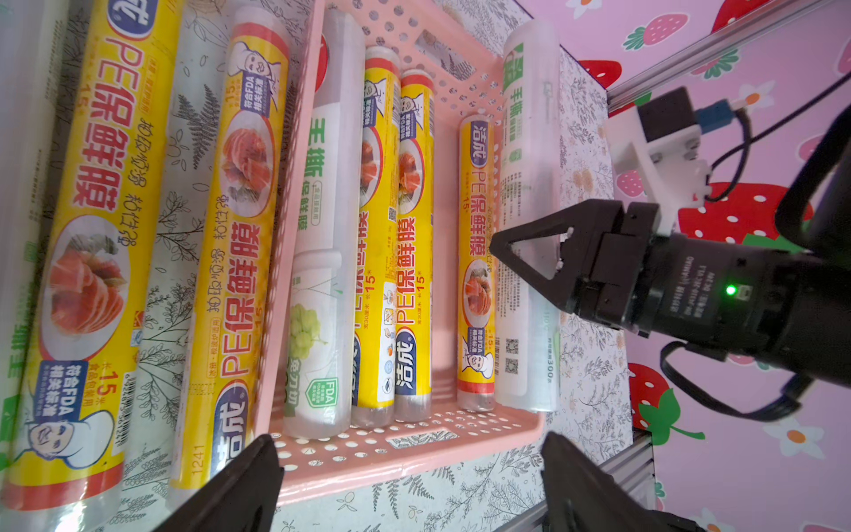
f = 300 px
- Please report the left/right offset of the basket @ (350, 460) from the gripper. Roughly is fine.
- 4 cm to the left
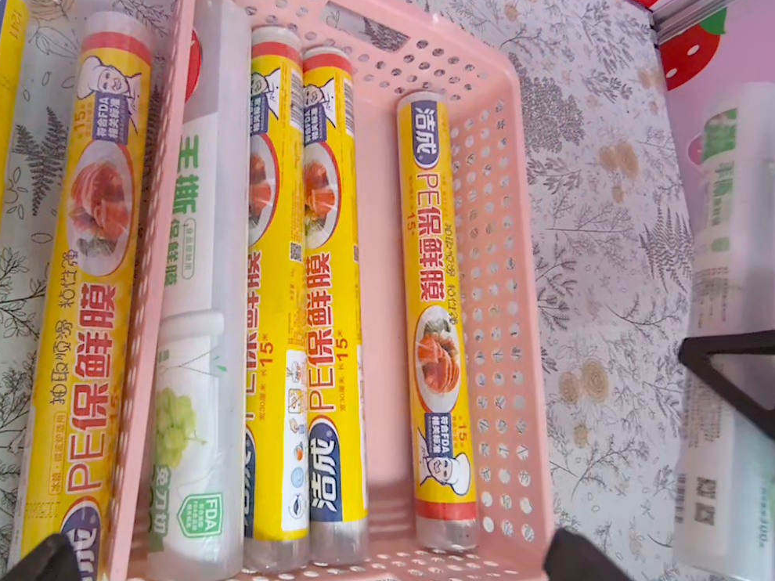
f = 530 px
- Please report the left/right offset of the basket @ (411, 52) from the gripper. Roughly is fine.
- 6 cm to the right
